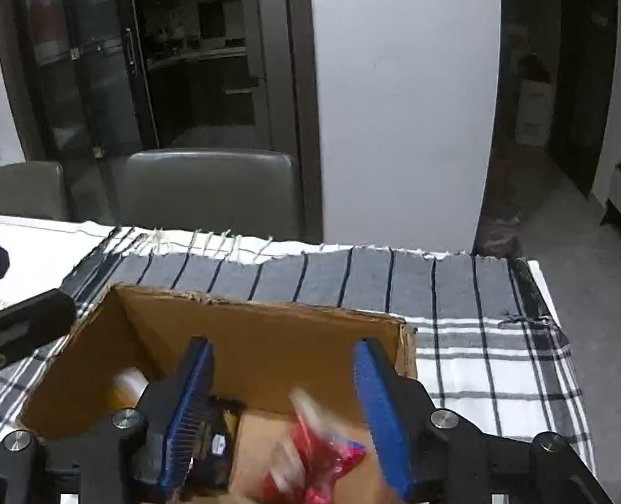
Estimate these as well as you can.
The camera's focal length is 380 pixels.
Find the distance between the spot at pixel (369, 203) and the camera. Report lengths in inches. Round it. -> I'd say 54 inches.
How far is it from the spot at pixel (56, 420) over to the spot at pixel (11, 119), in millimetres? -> I'd say 1988 millimetres.
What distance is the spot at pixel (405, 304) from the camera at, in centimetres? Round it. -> Roughly 47 centimetres from the viewpoint.
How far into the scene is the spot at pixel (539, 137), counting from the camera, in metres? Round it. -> That's 2.79 metres.
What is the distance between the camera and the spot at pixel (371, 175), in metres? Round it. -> It's 1.32 metres away.
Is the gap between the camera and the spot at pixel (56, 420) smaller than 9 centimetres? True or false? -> False.
